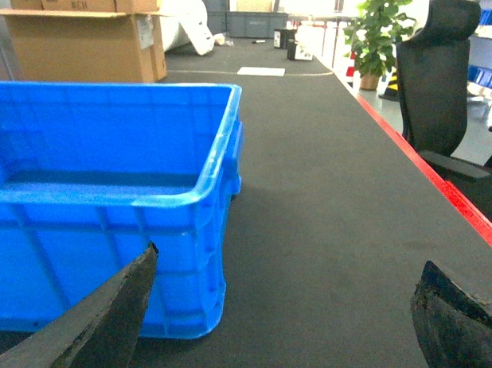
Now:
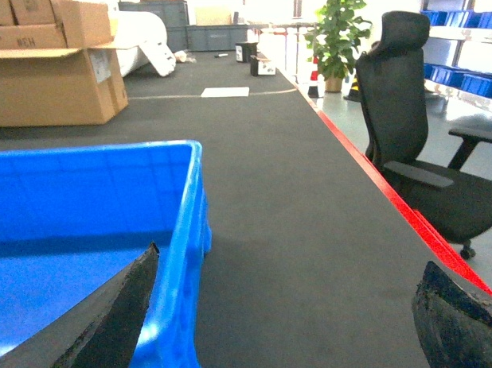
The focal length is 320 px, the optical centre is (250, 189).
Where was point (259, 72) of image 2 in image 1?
[296, 57]
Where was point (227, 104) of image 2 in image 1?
[262, 81]
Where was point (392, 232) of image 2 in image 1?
[422, 196]
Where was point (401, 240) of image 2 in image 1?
[430, 204]
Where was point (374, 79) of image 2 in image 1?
[414, 67]
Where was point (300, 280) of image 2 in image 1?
[325, 226]
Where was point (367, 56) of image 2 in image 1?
[409, 42]
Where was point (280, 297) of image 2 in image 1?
[305, 237]
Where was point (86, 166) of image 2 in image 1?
[132, 101]
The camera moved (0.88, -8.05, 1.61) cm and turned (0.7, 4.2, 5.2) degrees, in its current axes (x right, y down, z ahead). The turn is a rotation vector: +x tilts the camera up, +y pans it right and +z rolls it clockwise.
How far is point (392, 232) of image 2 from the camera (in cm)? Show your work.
In image 1: (422, 196)
Lens distortion: small
Without the rotation = (422, 196) rotated by (-0.7, -4.2, -5.2) degrees = (393, 186)
Disparity in y = 186 − 232 = -46 px
Pixels from centre = 186 − 189 = -3 px
Depth = (focal length × move down − pixels from centre × move ahead) ÷ disparity = (320 × (-8.05) − (-3) × 1.61) ÷ (-46) = (-2576 − (-4.83)) ÷ (-46) = -2571.17 ÷ (-46) = 55.9 cm
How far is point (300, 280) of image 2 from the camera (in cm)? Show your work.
In image 1: (325, 226)
Lens distortion: small
Without the rotation = (325, 226) rotated by (-0.7, -4.2, -5.2) degrees = (304, 224)
Disparity in y = 224 − 280 = -56 px
Pixels from centre = 224 − 189 = 35 px
Depth = (focal length × move down − pixels from centre × move ahead) ÷ disparity = (320 × (-8.05) − 35 × 1.61) ÷ (-56) = (-2576 − 56.35) ÷ (-56) = -2632.35 ÷ (-56) = 47.0 cm
